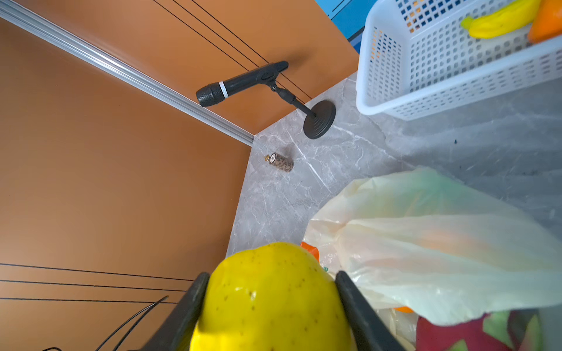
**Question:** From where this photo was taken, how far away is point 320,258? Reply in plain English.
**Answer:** 0.298 m.

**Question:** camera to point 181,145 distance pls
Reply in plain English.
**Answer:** 0.817 m, roughly.

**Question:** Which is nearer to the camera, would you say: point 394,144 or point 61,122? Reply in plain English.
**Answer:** Point 394,144 is closest.

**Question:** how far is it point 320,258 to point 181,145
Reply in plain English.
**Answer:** Roughly 0.724 m in a straight line.

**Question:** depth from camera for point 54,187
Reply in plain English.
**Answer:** Close to 0.586 m.

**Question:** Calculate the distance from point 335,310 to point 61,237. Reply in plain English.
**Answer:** Close to 0.828 m.

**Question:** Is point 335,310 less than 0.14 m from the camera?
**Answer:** Yes

